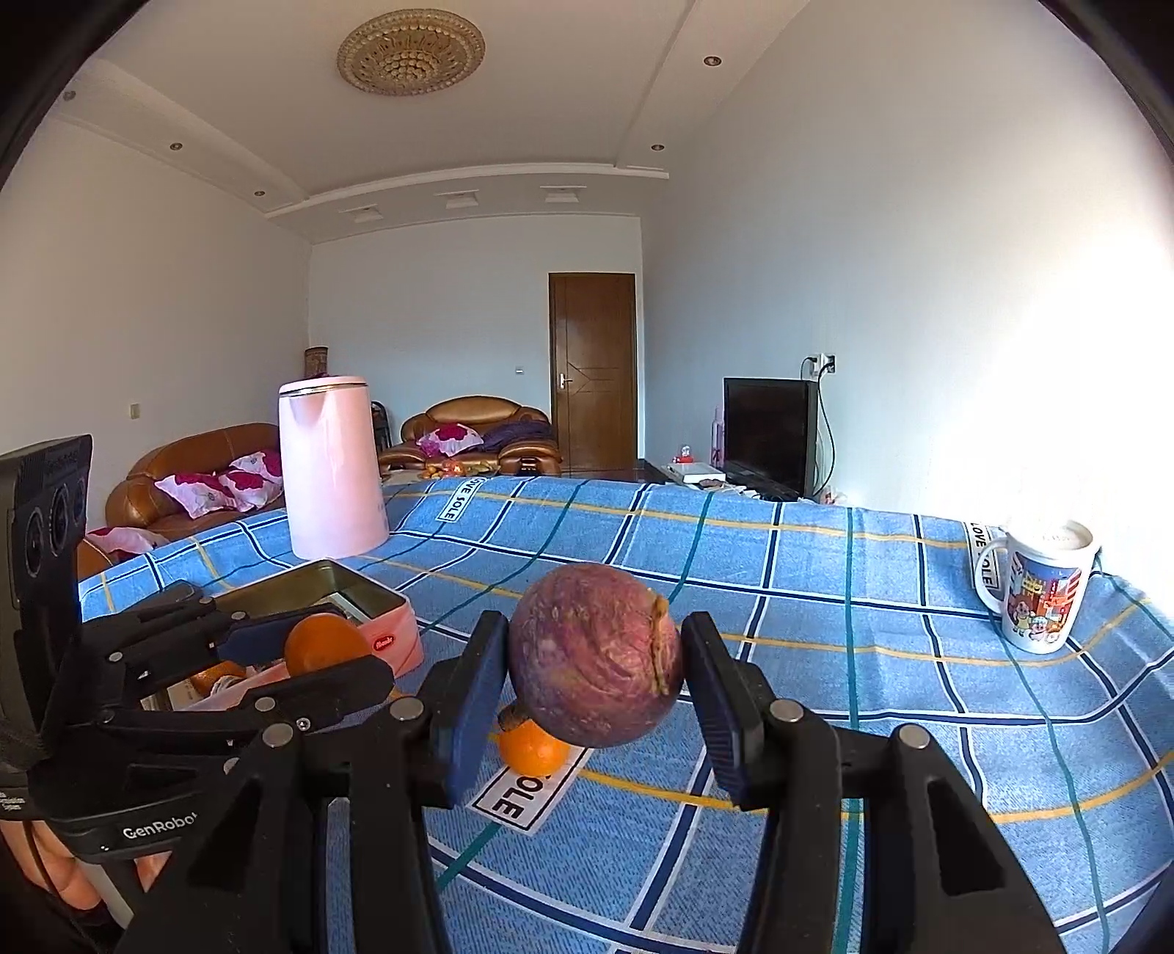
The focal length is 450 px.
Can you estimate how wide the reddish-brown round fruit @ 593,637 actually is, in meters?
0.042 meters
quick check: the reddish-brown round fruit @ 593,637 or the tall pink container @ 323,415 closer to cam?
The reddish-brown round fruit
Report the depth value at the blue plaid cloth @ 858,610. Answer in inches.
13.1 inches
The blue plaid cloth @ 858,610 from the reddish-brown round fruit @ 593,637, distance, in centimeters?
33.5 centimeters
